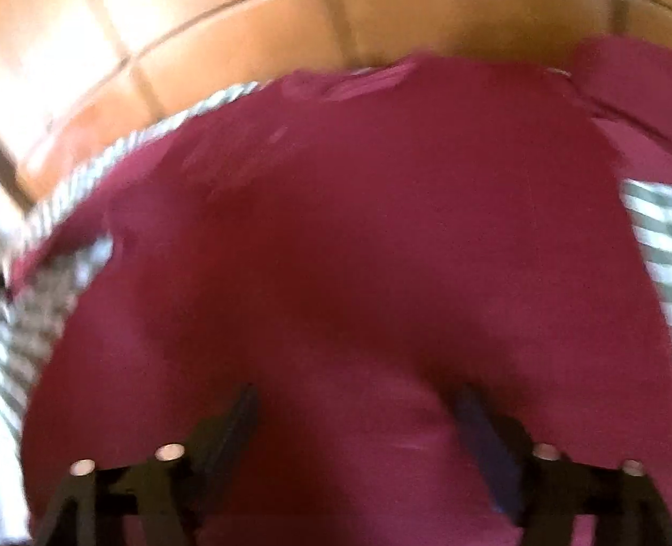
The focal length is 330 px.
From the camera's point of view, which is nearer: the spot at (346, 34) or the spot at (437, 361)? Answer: spot at (437, 361)
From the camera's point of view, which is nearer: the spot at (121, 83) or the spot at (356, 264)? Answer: spot at (356, 264)
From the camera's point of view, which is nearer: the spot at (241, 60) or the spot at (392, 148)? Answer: spot at (392, 148)
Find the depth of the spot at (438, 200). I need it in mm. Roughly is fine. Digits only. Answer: 166
